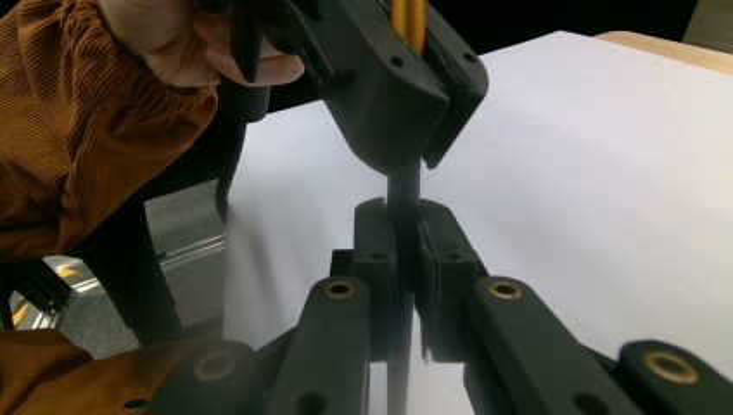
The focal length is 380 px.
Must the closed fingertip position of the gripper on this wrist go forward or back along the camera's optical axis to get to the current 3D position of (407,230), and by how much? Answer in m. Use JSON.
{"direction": "back", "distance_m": 0.022}

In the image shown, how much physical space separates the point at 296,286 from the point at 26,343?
25.9 cm

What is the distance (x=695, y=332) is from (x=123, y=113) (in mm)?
325

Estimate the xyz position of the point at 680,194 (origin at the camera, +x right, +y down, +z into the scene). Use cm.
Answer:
(21.7, -0.8, 25.7)

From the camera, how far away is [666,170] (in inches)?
10.96

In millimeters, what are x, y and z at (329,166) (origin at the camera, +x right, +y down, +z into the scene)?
(-36, -39, 369)

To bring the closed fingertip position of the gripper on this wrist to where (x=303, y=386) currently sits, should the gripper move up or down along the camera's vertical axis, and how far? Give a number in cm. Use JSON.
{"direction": "down", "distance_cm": 1.7}

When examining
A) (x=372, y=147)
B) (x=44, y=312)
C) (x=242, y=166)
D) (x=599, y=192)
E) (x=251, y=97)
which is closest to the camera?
(x=372, y=147)

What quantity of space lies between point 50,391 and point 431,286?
0.322 metres

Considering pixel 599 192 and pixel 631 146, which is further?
pixel 631 146

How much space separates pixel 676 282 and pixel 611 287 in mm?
34

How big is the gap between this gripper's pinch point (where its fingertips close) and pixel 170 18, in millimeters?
136

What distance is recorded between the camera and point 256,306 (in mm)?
250

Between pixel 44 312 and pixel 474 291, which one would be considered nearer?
pixel 474 291

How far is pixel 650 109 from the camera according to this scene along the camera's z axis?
34.5cm

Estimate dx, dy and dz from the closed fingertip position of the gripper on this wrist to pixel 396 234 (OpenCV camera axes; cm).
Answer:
(-0.1, 0.0, -2.2)

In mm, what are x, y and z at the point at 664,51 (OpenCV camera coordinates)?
(384, -199, 479)

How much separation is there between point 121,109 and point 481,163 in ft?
0.876

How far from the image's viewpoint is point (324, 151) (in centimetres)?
39.6

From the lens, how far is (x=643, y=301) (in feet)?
0.664

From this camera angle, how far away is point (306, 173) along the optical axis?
1.206 ft

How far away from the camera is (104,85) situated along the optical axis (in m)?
0.200

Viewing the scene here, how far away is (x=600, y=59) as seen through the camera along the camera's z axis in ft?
1.460

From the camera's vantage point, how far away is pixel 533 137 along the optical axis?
13.57 inches

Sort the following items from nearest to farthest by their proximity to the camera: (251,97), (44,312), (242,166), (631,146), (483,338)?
1. (483,338)
2. (251,97)
3. (631,146)
4. (242,166)
5. (44,312)

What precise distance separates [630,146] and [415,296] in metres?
0.310
